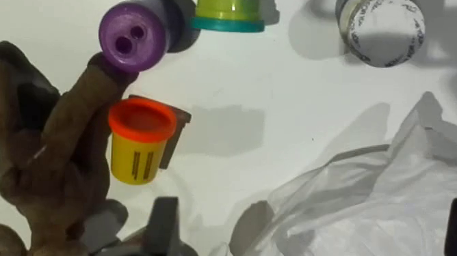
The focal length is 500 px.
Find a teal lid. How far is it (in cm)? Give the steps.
Position in the image: (207, 24)
Opposite edges: (192, 22), (264, 28)
Apparent size = √((264 − 192)² + (28 − 22)²) = 72 px
Physical size ≈ 4.7 cm
Depth = focal length × physical size ÷ apparent size = 500 × 4.7 ÷ 72 = 32.6 cm
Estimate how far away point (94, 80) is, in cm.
36.3
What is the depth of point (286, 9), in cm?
35.3
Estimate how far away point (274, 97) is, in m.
0.382
